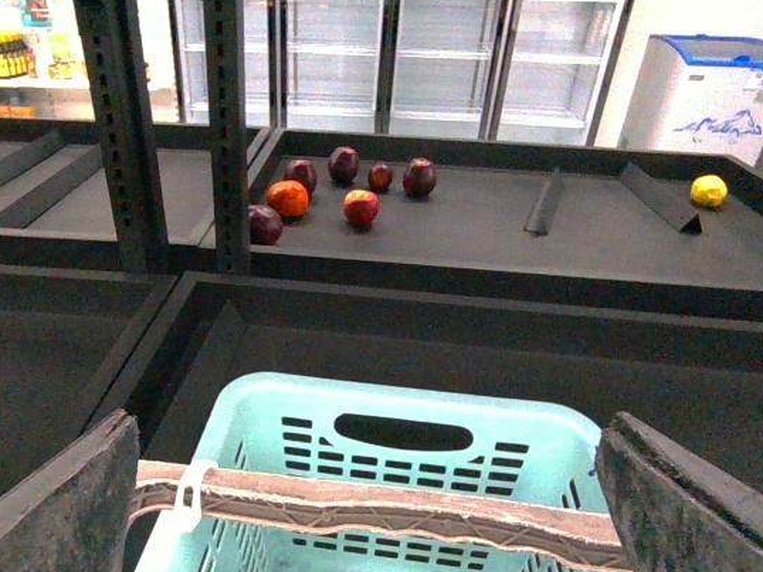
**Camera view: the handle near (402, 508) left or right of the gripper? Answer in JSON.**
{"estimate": "right"}

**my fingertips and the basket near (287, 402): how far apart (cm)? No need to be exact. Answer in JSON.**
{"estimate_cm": 36}

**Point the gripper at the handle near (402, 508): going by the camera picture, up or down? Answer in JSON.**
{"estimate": "down"}

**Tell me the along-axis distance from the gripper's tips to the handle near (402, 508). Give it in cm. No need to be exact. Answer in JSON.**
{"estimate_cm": 6}

